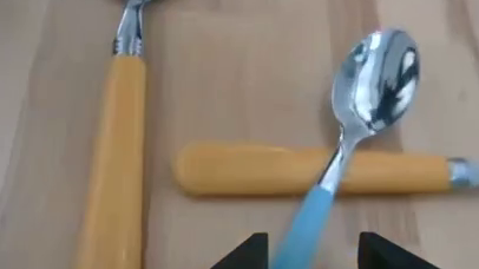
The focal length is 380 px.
If columns are counted from the image's left edge, is the blue-handled spoon at (340,155)'s column number minus the orange-handled spoon at (250,170)'s negative or positive? Answer: positive
To make space for a caption beside the blue-handled spoon at (340,155), away from the orange-handled spoon at (250,170), should the image be padded on the left or right edge? Answer: right
